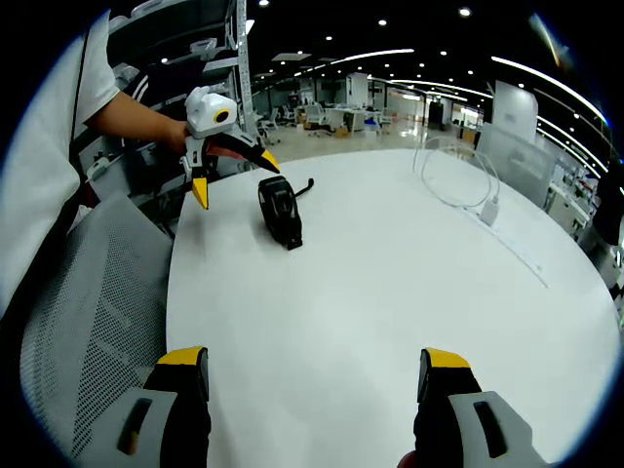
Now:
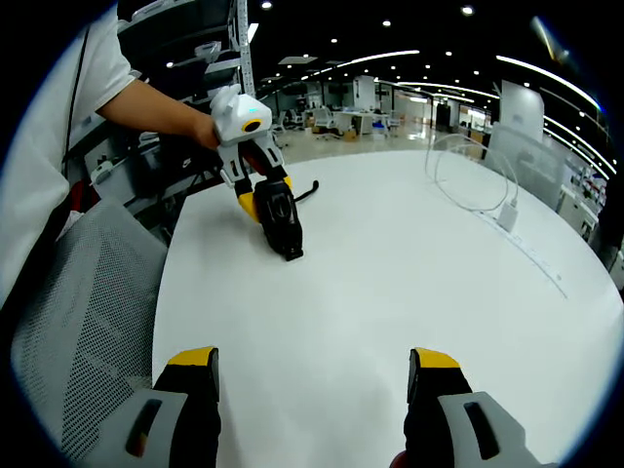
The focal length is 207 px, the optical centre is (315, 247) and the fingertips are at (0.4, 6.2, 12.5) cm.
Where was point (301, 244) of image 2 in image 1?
[301, 235]
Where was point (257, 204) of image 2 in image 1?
[262, 199]
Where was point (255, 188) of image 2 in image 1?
[259, 185]
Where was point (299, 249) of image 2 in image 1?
[299, 239]
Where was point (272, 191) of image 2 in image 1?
[275, 188]
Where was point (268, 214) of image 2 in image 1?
[272, 208]
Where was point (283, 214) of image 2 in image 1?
[286, 209]
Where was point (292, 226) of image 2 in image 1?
[293, 220]
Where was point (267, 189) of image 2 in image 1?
[271, 186]
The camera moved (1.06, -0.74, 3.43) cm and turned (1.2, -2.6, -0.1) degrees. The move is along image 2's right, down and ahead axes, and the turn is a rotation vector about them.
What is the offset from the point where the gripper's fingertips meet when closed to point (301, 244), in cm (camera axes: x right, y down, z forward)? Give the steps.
Same point in image 1: (301, 235)
Lens distortion: small
With the camera's turn undone = (301, 235) rotated by (-1.2, 2.6, 0.1) degrees = (310, 239)
Shift in x = 310 - 301 = 9 px, too small to triangulate
Depth by eye ≈ 26.6 cm
Right of the camera = (x - centre x) × depth / focal length = (301 - 315) × 26.6 / 207 = -1.8 cm
Down from the camera = (y - centre y) × depth / focal length = (244 - 247) × 26.6 / 207 = -0.4 cm
Offset = (right, down, depth) - fingertips = (-1.8, -0.4, 26.6) - (0.4, 6.2, 12.5) = (-2.2, -6.6, 14.1) cm
Would closing now pinch that exact spot? no
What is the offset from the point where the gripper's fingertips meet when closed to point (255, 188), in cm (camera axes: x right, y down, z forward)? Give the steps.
Same point in image 1: (259, 185)
Lens distortion: small
With the camera's turn undone = (259, 185) rotated by (-1.2, 2.6, 0.1) degrees = (269, 190)
Shift in x = 269 - 255 = 14 px
Pixels from centre = 269 - 315 = -46 px
Depth = (focal length × move right - pixels from centre × move ahead) / shift = (207 × 1.06 - (-46) × 3.43) / 14 = (219.42 - (-157.78)) / 14 = 377.2 / 14 = 26.9 cm
Right of the camera ≈ -8.2 cm
Down from the camera ≈ -8.2 cm
Offset = (right, down, depth) - fingertips = (-8.2, -8.2, 26.9) - (0.4, 6.2, 12.5) = (-8.6, -14.4, 14.4) cm
Would closing now pinch that exact spot? no
